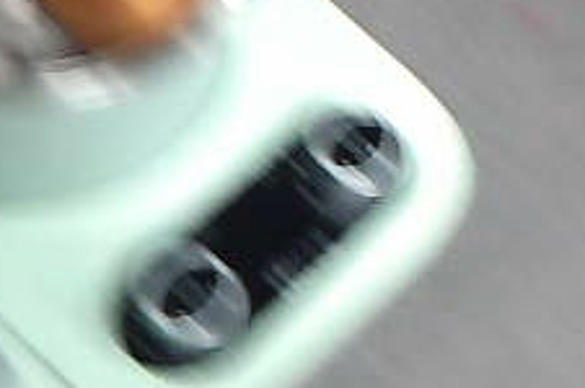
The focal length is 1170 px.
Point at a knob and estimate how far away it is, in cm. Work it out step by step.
Location: (187, 298)
Edge pixels: (136, 356), (226, 266)
Apparent span = √((226 - 136)² + (356 - 266)²) = 127 px
Actual span ≈ 4.4 cm
Depth = focal length × actual span / apparent span = 1170 × 4.4 / 127 = 40.5 cm
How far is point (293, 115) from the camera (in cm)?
44.8
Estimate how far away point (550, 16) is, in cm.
55.6
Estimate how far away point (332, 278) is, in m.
0.430
